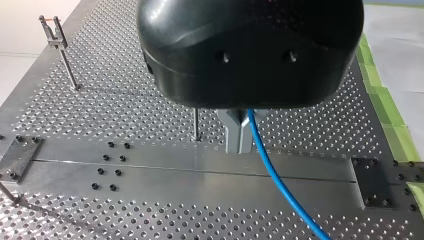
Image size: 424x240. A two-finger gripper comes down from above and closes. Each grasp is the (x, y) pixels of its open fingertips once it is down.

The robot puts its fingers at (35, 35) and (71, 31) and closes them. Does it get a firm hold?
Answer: Yes

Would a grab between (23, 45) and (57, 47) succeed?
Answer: No

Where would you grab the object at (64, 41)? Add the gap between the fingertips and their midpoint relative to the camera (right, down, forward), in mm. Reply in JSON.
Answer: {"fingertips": [[38, 29], [69, 31]], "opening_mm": 62, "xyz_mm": [-306, -187, 577]}

